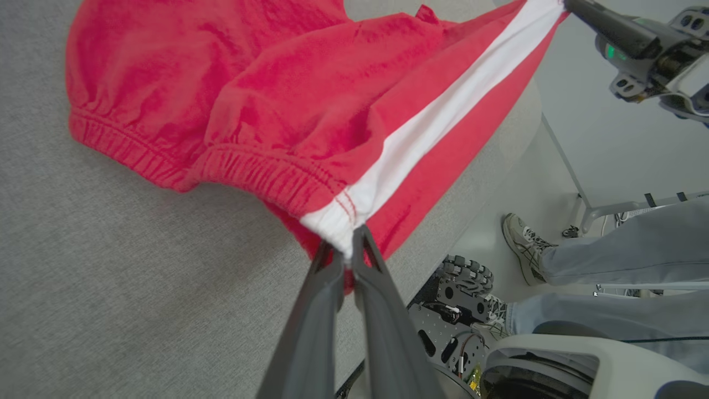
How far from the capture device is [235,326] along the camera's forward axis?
0.190m

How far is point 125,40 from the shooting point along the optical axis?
155 millimetres

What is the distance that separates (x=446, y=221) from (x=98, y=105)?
0.324m

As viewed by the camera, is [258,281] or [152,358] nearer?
[152,358]

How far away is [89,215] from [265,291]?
0.388 ft

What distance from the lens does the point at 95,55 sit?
145 mm

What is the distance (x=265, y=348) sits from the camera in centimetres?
20.1

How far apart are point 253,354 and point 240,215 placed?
4.02 inches

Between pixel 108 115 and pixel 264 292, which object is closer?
pixel 108 115

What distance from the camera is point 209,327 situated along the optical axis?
0.592 ft

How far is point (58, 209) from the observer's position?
0.145m

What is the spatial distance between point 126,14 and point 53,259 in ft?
0.497

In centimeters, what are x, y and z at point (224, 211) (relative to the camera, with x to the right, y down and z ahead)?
(-9.5, -0.1, 19.6)

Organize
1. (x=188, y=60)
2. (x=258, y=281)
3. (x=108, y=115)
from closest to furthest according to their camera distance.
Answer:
(x=108, y=115)
(x=188, y=60)
(x=258, y=281)

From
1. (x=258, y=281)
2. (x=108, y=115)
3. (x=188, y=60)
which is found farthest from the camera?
(x=258, y=281)

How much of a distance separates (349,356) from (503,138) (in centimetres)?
39.9

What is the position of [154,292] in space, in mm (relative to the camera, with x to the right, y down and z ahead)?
(-124, 50, 165)

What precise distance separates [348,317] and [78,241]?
186 millimetres

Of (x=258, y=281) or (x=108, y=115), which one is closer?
(x=108, y=115)

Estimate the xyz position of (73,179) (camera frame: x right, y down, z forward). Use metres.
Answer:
(-0.164, -0.019, 0.151)

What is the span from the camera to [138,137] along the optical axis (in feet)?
0.489

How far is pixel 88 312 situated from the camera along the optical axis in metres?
0.145

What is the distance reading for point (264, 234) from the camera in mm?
212
